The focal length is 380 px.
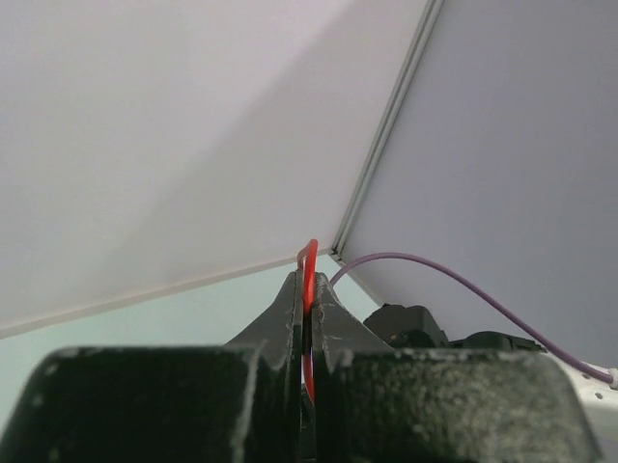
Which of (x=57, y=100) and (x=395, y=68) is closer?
(x=57, y=100)

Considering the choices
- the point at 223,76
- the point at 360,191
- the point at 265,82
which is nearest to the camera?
the point at 223,76

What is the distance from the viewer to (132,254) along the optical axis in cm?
74.8

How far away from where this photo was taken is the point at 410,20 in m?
0.830

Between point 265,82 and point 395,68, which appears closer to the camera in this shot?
point 265,82

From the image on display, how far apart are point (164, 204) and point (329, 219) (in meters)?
0.510

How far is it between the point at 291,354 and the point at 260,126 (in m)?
0.731

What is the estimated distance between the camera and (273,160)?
0.833 metres

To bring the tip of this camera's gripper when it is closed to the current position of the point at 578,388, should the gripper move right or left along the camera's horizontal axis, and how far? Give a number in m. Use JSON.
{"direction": "right", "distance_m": 0.243}

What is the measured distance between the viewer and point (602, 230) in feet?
2.209

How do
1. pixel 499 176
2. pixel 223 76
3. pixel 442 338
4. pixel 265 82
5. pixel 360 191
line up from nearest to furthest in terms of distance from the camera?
pixel 442 338 → pixel 223 76 → pixel 265 82 → pixel 499 176 → pixel 360 191

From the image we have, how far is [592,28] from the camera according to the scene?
0.633 m

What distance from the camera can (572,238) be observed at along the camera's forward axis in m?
0.714

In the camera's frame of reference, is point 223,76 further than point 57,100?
Yes

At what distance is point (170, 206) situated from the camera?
737 millimetres

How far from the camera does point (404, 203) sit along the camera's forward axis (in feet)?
3.282

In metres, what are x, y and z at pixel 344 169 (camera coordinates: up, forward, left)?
(0.174, 1.007, -0.085)

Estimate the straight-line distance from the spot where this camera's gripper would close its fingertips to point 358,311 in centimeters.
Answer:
85.9

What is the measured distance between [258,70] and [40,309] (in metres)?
0.596

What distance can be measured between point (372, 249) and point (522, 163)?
0.474 metres

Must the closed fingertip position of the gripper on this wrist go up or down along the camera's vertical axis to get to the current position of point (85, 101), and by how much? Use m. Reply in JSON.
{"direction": "up", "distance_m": 0.210}

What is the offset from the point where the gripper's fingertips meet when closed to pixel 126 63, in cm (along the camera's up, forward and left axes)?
(26.6, 39.2, 26.8)

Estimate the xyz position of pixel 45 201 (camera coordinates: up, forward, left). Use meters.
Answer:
(0.053, 0.588, 0.419)

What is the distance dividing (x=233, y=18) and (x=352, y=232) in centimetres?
70.8

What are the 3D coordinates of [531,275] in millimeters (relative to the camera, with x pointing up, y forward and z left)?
(-86, 785, -460)

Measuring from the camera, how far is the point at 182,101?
62.7 centimetres

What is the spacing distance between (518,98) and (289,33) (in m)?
0.464
